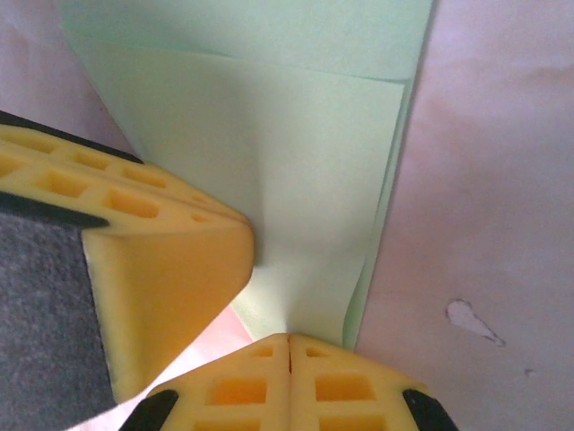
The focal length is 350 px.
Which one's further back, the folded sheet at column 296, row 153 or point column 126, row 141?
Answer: point column 126, row 141
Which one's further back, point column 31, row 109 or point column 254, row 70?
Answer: point column 31, row 109
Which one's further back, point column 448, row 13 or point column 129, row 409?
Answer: point column 129, row 409
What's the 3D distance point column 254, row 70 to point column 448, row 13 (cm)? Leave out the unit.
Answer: 3.8
